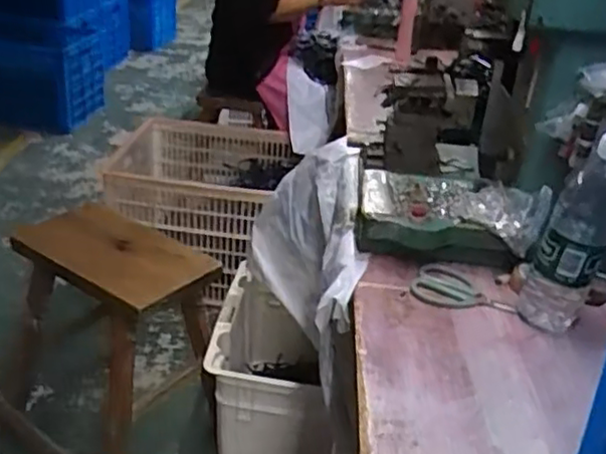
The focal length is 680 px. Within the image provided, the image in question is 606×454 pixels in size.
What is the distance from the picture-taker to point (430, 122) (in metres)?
1.012

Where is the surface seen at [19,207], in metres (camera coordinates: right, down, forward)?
(-0.989, -0.068, 2.308)

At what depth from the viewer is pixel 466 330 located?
798mm

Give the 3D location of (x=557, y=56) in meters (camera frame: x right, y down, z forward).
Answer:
(0.298, -0.201, 0.822)

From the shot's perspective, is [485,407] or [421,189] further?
[421,189]

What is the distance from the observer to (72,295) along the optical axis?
5.295 ft

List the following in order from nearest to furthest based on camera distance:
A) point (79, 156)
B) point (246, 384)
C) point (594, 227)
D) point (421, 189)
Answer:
point (594, 227), point (421, 189), point (246, 384), point (79, 156)

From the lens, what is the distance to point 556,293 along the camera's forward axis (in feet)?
2.628

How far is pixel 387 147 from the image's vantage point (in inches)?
40.96

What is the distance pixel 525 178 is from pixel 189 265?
0.621 metres

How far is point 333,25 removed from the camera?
2228 millimetres

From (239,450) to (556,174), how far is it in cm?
88.2

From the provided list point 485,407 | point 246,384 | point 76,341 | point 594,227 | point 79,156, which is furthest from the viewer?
point 79,156

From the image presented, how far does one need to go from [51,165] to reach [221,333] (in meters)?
1.643

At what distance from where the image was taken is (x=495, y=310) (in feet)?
2.738

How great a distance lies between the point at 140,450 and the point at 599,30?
1197 millimetres

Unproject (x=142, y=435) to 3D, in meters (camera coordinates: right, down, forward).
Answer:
(-0.355, 0.461, 1.488)

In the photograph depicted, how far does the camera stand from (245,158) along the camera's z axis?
230.6cm

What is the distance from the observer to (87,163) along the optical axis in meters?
2.642

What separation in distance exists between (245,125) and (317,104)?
0.300 meters

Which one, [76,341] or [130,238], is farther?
[76,341]

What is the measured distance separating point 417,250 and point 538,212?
15.3cm

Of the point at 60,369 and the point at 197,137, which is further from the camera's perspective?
the point at 197,137
